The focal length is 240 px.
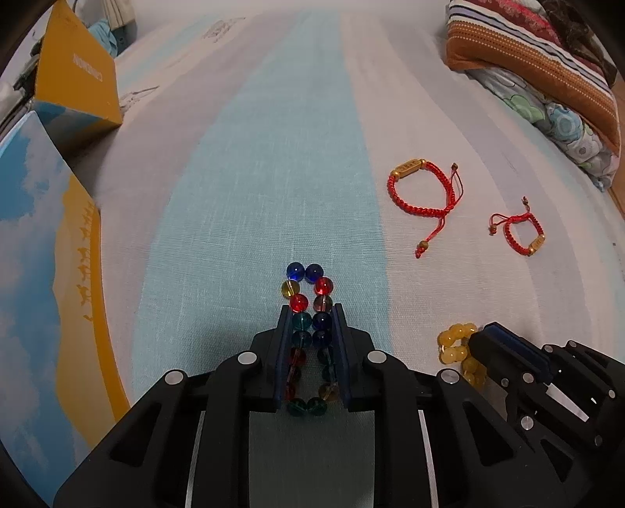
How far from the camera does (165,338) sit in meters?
0.11

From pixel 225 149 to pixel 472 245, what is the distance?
0.21 metres

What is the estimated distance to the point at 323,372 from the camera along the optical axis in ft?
0.36

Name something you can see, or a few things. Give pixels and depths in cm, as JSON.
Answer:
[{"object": "bedsheet", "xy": [266, 188], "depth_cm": 16.1}]

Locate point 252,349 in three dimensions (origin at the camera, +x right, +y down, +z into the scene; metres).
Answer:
(-0.023, 0.037, 0.089)

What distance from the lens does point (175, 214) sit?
14.8 cm

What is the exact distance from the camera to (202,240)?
140 mm

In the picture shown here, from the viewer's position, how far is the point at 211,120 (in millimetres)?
207

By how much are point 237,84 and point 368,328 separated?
0.34 meters

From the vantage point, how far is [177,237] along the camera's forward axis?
0.459 ft

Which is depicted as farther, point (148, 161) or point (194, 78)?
point (194, 78)

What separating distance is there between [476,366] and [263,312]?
0.435 feet

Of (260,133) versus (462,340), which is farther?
(260,133)

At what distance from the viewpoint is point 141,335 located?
0.11 m

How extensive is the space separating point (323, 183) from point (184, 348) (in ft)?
0.46

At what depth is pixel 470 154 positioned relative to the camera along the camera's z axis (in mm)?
214

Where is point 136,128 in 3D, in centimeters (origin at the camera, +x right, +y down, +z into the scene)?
(-21.7, -16.0, 20.9)
